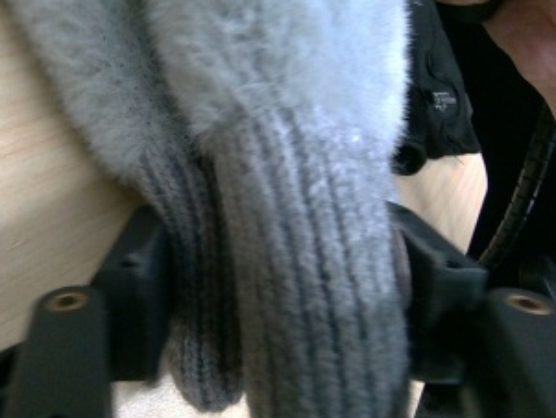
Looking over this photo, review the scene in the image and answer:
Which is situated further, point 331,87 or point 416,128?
point 416,128

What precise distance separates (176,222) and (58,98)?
1.40 inches

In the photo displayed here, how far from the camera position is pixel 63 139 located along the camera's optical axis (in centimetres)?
9.3

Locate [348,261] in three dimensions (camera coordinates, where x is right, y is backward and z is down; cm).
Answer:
(1.3, -7.7, 1.0)

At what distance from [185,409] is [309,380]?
0.036 m

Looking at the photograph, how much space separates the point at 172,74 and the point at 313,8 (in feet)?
0.106

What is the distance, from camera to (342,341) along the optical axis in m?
0.075

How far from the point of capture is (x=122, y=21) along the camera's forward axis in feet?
0.280

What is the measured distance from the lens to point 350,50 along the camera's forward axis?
0.287 ft

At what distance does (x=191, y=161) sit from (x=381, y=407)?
0.061 m

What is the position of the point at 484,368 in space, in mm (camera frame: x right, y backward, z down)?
(34, -70, 26)

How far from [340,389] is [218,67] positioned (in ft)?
0.218

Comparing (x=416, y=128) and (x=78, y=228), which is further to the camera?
(x=416, y=128)

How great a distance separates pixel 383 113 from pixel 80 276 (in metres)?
0.078

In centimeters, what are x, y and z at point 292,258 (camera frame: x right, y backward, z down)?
(0.3, -7.6, 0.9)

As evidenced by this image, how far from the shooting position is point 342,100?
3.36 inches

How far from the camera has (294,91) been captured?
82 mm

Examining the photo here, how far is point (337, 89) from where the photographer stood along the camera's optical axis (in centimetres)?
8.5

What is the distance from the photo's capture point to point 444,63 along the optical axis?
0.321m

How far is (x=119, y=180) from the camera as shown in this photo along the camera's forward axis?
0.284 ft

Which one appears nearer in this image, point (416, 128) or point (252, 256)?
point (252, 256)
